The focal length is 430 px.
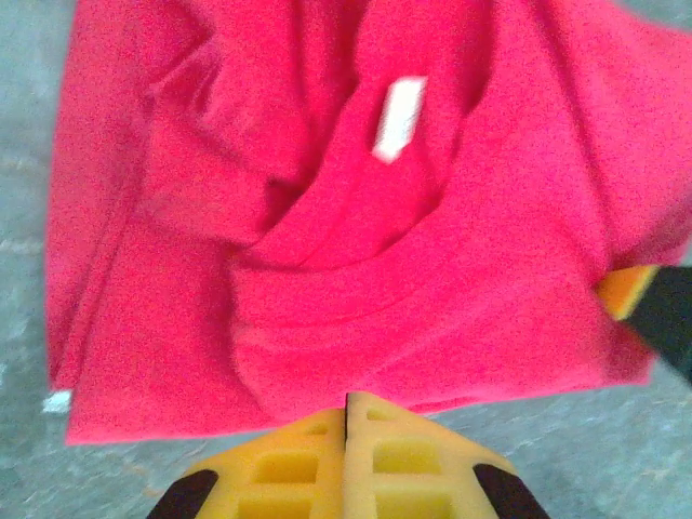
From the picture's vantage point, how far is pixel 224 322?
6.38 inches

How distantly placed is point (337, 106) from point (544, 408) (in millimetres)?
237

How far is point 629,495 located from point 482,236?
312 mm

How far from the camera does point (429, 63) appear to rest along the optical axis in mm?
174

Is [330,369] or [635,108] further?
[635,108]

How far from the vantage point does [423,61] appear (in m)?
0.17

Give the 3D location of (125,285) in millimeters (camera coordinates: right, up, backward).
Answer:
(-76, -9, -149)

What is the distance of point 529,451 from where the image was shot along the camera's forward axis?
280mm

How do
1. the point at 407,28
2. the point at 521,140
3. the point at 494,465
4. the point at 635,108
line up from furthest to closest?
the point at 635,108 > the point at 521,140 > the point at 407,28 > the point at 494,465

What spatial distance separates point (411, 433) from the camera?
7.4 centimetres

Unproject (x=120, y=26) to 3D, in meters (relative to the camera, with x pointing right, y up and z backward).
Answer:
(-0.073, 0.077, -0.139)

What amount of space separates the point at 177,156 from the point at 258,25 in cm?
5.6

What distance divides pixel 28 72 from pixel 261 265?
9.6 centimetres

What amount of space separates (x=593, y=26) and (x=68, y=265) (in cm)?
23.5

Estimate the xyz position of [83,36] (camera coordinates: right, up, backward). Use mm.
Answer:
(-83, 73, -137)

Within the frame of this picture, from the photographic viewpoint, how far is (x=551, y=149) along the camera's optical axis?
0.649 ft

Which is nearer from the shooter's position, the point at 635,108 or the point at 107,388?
the point at 107,388

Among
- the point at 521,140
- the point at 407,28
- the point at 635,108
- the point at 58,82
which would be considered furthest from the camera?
the point at 635,108

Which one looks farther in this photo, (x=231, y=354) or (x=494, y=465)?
(x=231, y=354)

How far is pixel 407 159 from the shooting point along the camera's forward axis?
0.584ft

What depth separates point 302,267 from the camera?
0.16m

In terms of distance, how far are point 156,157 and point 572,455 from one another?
0.33m

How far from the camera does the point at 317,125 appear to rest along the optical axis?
0.540 ft
